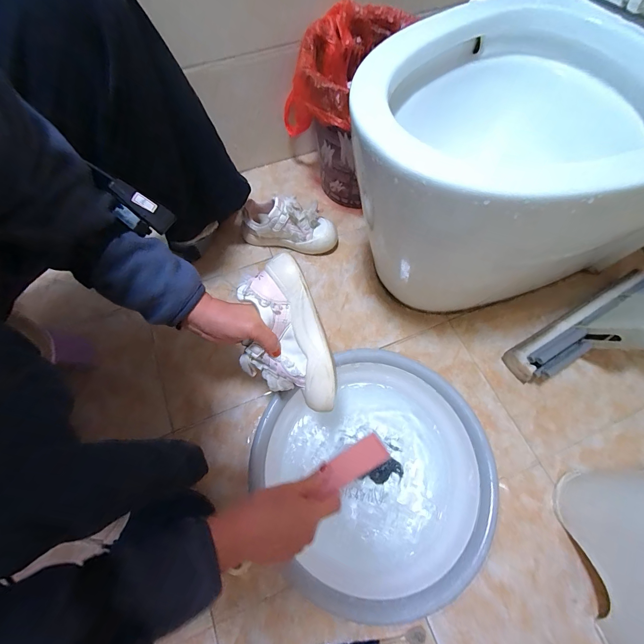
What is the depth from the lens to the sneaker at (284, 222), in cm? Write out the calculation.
Opposite edges: (242, 216), (337, 233)
Physical size across the line of sight: about 21.7 cm
Apparent size = sqrt((337 - 242)^2 + (233 - 216)^2) = 97 px
Focal length: about 320 px
Distance = focal length * physical size / apparent size = 320 * 21.7 / 97 = 71.6 cm
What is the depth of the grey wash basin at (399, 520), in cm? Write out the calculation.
Opposite edges: (372, 348), (372, 625)
Physical size across the line of sight: about 43.8 cm
Apparent size = 625 - 348 = 277 px
Distance = focal length * physical size / apparent size = 320 * 43.8 / 277 = 50.6 cm
